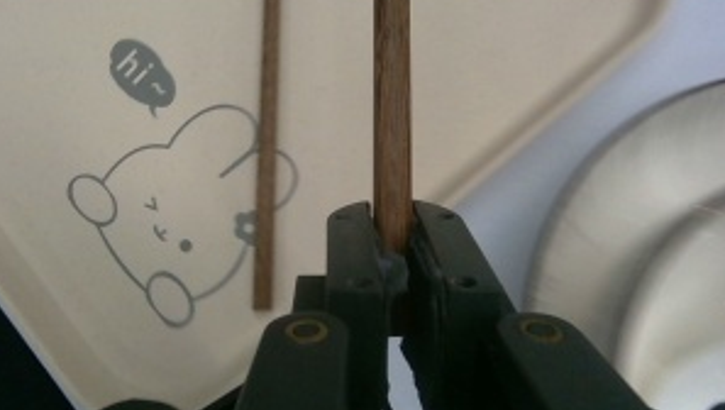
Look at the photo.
Which object has the greater depth, the point at (x=467, y=269) or the point at (x=408, y=384)? Answer: The point at (x=408, y=384)
Estimate the camera's range to the point at (x=587, y=272). Answer: 7.1 inches
Along the viewing direction, how far away is the point at (x=118, y=240)? Answer: 7.6 inches
In this picture, how far from the camera is the point at (x=362, y=28)? Answer: 8.2 inches
what depth is the point at (x=57, y=367) at Answer: 6.9 inches
Determine whether the point at (x=1, y=98) is located at a distance greater than 5 inches from the camera. Yes or no? Answer: Yes
Tell me how far it is between the point at (x=362, y=28) and the point at (x=57, y=367). Answer: 6.5 inches
